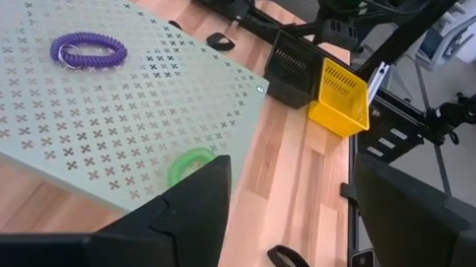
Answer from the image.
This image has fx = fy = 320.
Q1. If the purple coil swapped spots with whatever lies at the centre of the frame, would the purple coil head right or left?
[a] left [b] right
A1. b

Q2. Which would use up less space in a suitcase: the black bin at pixel column 295, row 61 or the purple coil?
[a] the purple coil [b] the black bin
A2. a

Q3. To centre the purple coil in the photo, should the camera be panned left or right?
[a] right [b] left
A3. b

Q4. If both sat the same distance from one lamp, which of the purple coil or the black bin at pixel column 295, row 61 would cast the larger shadow?
[a] the purple coil [b] the black bin
A4. b

Q5. After flipping this image so top swaps with bottom, is the yellow bin at pixel column 327, row 114 on the right or left?
[a] right [b] left
A5. a

